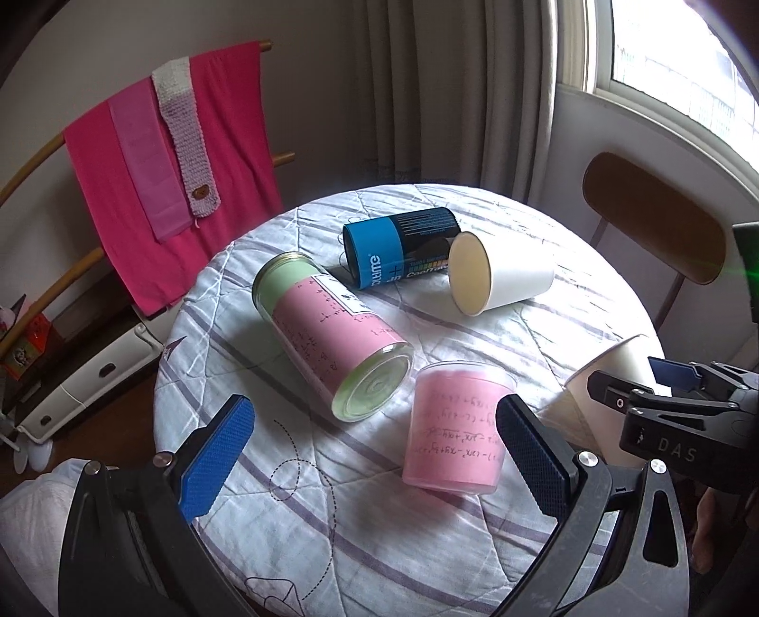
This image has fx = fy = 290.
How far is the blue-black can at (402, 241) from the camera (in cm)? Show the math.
True span ≈ 6.0 cm
Opposite edges: (396, 214), (410, 276)
Span in the image = √((410 - 396)² + (276 - 214)²) = 64 px
Depth = focal length · true span / span in the image = 290 · 6.0 / 64 = 27.2 cm
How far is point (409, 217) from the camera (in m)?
0.26
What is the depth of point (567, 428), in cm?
17.0
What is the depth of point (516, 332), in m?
0.23
